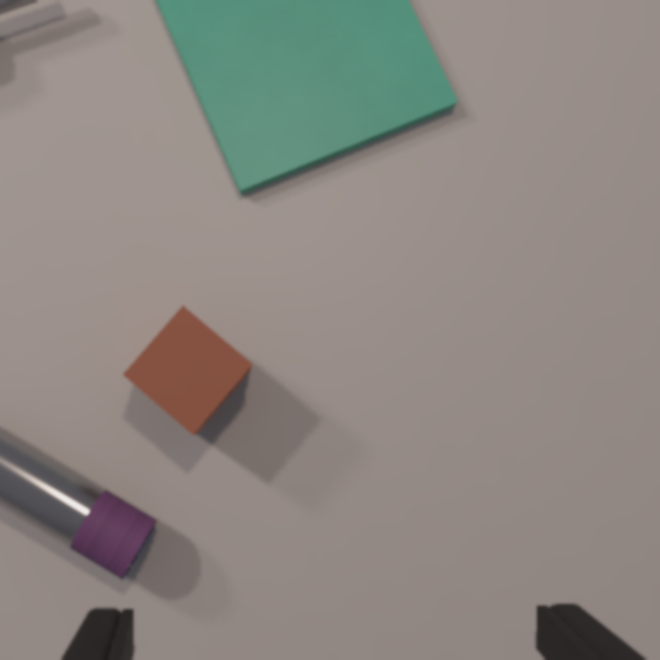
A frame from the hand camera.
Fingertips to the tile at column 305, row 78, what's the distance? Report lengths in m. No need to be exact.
0.19 metres.
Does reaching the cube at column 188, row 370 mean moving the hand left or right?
Left.
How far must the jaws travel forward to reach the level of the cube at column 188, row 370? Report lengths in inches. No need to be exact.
3 inches.
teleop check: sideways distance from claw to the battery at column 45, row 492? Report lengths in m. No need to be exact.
0.08 metres to the left.
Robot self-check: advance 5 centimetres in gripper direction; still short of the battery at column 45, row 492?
Yes.
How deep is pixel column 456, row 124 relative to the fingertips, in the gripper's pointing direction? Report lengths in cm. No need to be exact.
12 centimetres.
